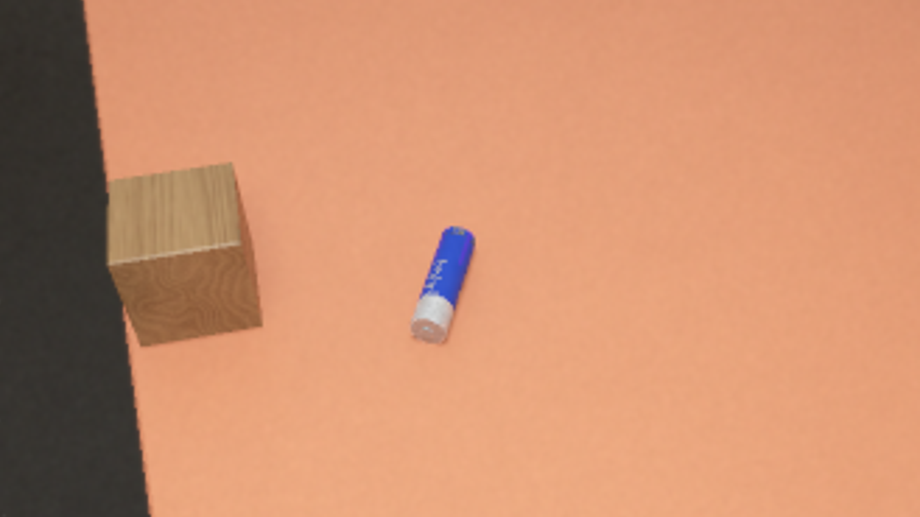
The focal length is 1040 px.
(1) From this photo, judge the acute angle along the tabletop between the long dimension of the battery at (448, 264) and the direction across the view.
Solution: 77 deg
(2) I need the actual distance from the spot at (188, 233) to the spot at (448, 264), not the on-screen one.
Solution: 12 cm
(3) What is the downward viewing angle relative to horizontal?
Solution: 45 deg
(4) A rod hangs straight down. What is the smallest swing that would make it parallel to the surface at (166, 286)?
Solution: 0 deg
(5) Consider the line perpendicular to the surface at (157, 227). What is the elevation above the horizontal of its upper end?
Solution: 90 deg
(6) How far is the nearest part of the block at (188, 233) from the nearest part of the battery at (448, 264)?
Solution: 7 cm
